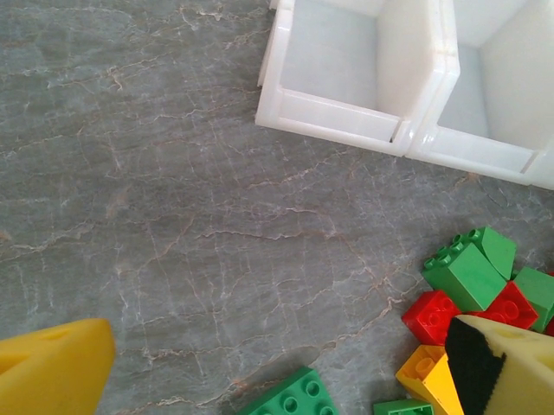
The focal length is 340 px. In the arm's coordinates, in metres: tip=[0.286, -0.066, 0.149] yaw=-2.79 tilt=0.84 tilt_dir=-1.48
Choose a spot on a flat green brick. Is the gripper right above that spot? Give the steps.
Flat green brick: pixel (290, 398)
Going straight down, the gripper lands at: (221, 333)
Gap right in the image ≈ 0.039 m
Gap up in the image ≈ -0.036 m
Image right, in the arm's axes = (cos(yaw), sin(yaw)) = (cos(-2.79), sin(-2.79)) = (-0.939, -0.344)
Image up, in the arm's axes = (-sin(yaw), cos(yaw)) = (0.344, -0.939)
Move = gap right × image right + gap up × image up = 0.039 × (-0.939, -0.344) + (-0.036) × (0.344, -0.939) = (-0.049, 0.020) m
Target = tip + move = (0.286, -0.066) + (-0.049, 0.020) = (0.237, -0.046) m
Length of the move = √((-0.049)² + 0.020²) = 0.053 m
Lined up (within 0.02 m)? 0.053 ≥ 0.02, so no
